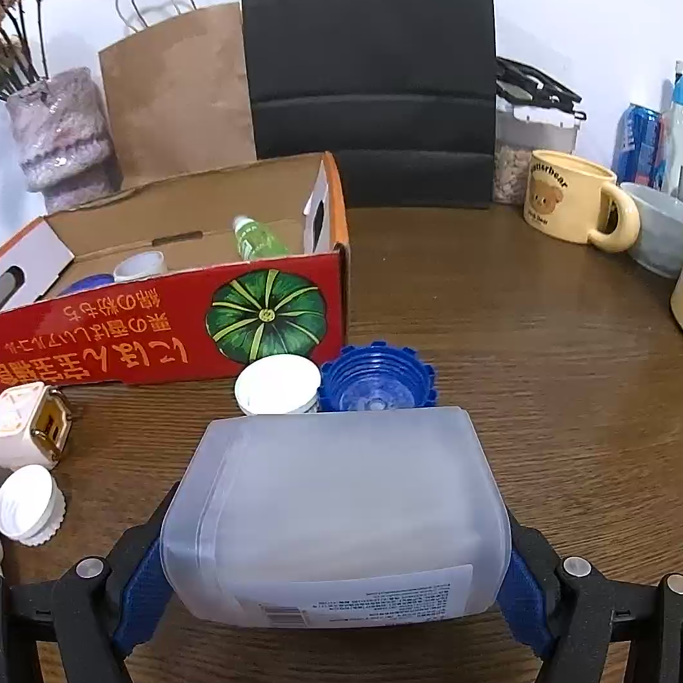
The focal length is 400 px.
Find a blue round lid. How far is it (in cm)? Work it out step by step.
Position in the image: (377, 375)
Opposite edges: (322, 377), (434, 373)
Apparent size = √((434 − 322)² + (377 − 373)²) = 112 px
Actual size ≈ 5.1 cm
Distance from the camera = focal length × actual size ÷ apparent size = 400 × 5.1 ÷ 112 = 18.2 cm
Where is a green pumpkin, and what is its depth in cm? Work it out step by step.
Position in the image: (266, 311)
Opposite edges: (206, 323), (325, 307)
Apparent size = √((325 − 206)² + (323 − 307)²) = 120 px
Actual size ≈ 5.7 cm
Distance from the camera = focal length × actual size ÷ apparent size = 400 × 5.7 ÷ 120 = 19.0 cm
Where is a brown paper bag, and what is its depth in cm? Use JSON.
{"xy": [177, 93], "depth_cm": 34.3}
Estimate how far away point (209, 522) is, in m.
0.085
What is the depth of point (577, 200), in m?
0.294
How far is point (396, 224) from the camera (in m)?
0.354
